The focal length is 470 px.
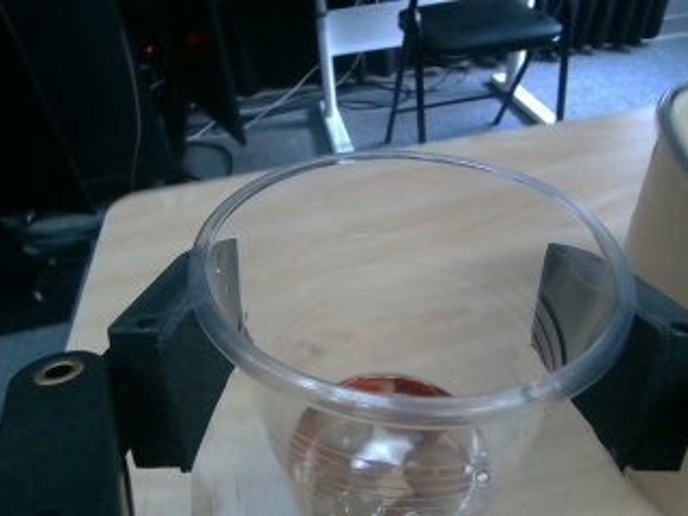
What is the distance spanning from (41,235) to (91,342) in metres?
1.228

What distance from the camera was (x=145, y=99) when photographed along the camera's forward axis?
4.108 ft

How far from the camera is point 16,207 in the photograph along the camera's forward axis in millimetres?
1295

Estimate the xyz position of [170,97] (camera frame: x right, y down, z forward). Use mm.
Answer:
(-600, -556, 1607)

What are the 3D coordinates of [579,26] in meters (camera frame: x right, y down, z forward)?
(1.048, -1.030, 2.054)

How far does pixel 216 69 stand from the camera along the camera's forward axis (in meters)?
1.409

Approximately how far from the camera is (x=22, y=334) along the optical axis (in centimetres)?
112.0

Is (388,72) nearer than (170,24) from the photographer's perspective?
No

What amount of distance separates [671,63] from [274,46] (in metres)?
1.713

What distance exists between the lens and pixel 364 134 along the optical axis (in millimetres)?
1719

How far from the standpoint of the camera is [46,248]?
4.144ft

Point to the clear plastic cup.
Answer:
(407,323)

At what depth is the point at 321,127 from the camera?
181.3 centimetres

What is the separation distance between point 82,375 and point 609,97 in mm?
2138

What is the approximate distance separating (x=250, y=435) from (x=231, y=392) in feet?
0.090

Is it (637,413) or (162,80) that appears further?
(162,80)

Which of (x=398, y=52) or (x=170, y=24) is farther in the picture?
(x=398, y=52)

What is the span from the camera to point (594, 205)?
336mm
